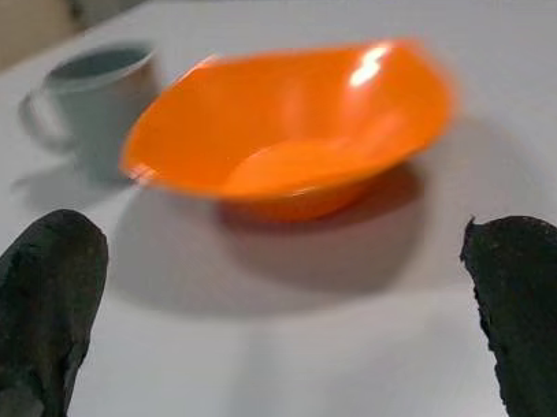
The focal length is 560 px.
Estimate how far from the lens point 259,151 is.
(A) 8.6 in (B) 15.3 in

B

So how far away from us is point 97,85 in this picture?
(A) 70.3 in (B) 13.9 in (C) 40.9 in (D) 23.8 in

B

Give the 3D distance separating point 218,229 and point 292,360.
(A) 9.5 in (B) 4.4 in

B

How far does point 493,152 lie from the point of view of this shot?
(A) 7.4 in (B) 4.0 in (C) 13.7 in (D) 25.4 in

C

Calculate the distance from point 537,133 to point 97,85.
(A) 11.1 in (B) 6.4 in

A

